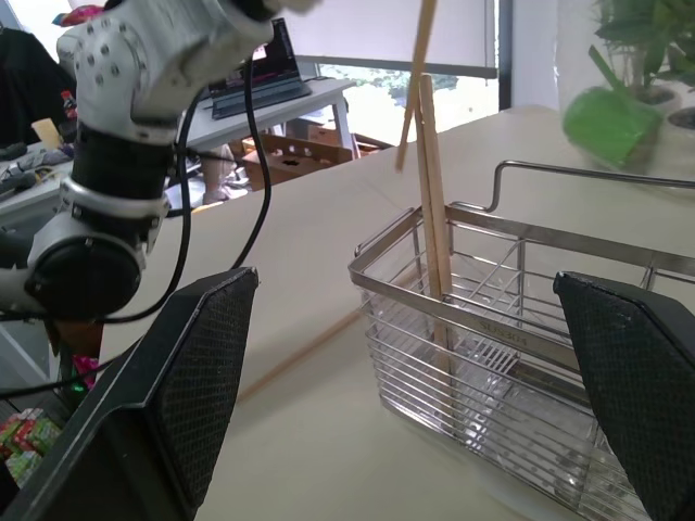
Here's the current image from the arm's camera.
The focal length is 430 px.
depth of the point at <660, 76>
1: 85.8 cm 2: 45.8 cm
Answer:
2
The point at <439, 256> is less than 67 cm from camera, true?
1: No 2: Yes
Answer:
2
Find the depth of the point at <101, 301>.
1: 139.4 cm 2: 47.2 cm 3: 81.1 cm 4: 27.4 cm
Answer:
4
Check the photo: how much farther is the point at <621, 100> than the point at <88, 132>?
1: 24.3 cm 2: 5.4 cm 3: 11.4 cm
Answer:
1
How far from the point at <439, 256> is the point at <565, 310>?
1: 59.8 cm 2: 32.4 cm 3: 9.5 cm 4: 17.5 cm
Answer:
4
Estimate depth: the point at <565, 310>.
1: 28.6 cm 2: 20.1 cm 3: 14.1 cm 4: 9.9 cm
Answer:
4
